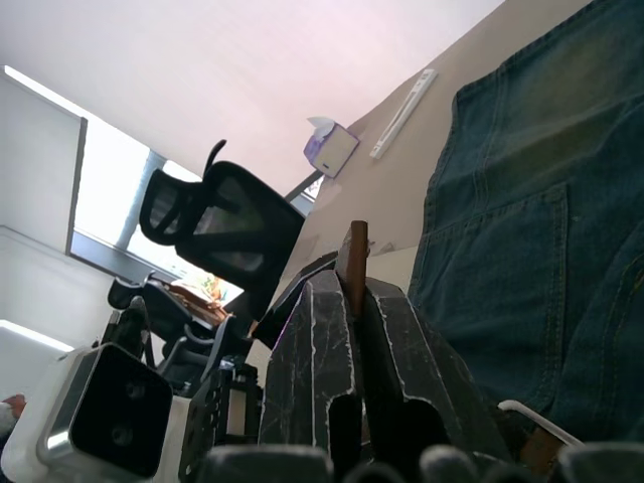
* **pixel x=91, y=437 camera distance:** 124 mm
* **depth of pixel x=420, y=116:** 620 mm
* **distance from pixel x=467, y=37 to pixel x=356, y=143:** 281 mm
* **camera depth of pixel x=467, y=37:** 617 mm
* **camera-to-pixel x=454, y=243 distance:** 375 mm
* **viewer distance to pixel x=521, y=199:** 331 mm
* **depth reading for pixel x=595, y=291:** 230 mm
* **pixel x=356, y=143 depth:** 817 mm
